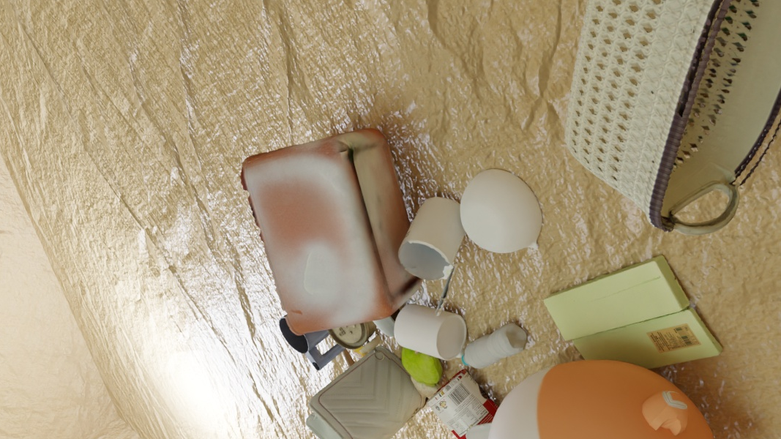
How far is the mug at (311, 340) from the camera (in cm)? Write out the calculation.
Endpoints: (282, 317), (330, 361)
Actual span ≈ 12.5 cm
Apparent span = sqrt((330 - 282)^2 + (361 - 317)^2) = 65 px
Focal length ≈ 670 px
Distance from the camera = focal length * actual span / apparent span = 670 * 12.5 / 65 = 128.8 cm
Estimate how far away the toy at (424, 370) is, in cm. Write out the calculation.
Endpoints: (402, 348), (429, 399)
Actual span ≈ 10.1 cm
Apparent span = sqrt((429 - 402)^2 + (399 - 348)^2) = 58 px
Distance from the camera = focal length * actual span / apparent span = 670 * 10.1 / 58 = 116.7 cm
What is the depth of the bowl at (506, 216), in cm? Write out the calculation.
Endpoints: (500, 169), (500, 253)
Actual span ≈ 10.8 cm
Apparent span = 253 - 169 = 84 px
Distance from the camera = focal length * actual span / apparent span = 670 * 10.8 / 84 = 86.1 cm
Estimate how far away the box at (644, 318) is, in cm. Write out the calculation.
Endpoints: (564, 340), (687, 296)
Actual span ≈ 16.0 cm
Apparent span = sqrt((687 - 564)^2 + (340 - 296)^2) = 131 px
Distance from the camera = focal length * actual span / apparent span = 670 * 16.0 / 131 = 81.8 cm
